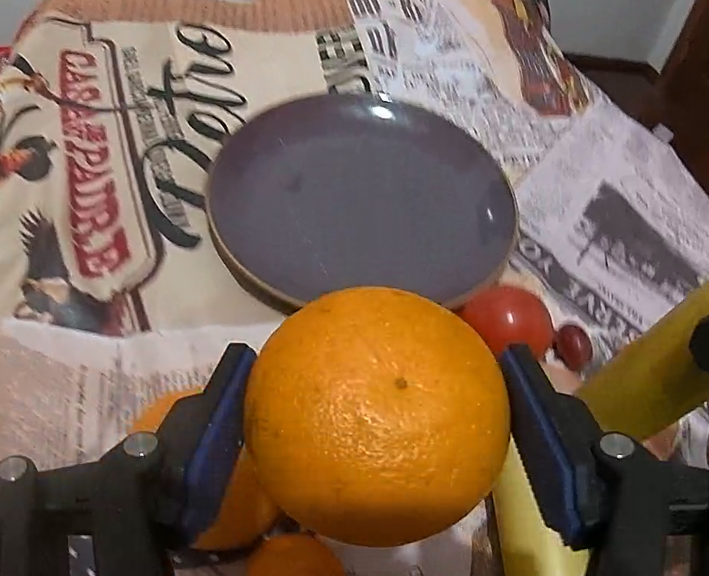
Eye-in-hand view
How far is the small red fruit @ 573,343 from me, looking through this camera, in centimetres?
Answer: 24.6 cm
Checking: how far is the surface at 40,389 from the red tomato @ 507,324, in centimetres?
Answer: 23.0 cm
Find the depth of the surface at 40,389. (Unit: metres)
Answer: 0.191 m
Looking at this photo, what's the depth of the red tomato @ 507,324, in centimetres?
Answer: 21.5 cm
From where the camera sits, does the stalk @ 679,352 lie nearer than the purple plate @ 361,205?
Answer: yes
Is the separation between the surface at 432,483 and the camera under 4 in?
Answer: yes
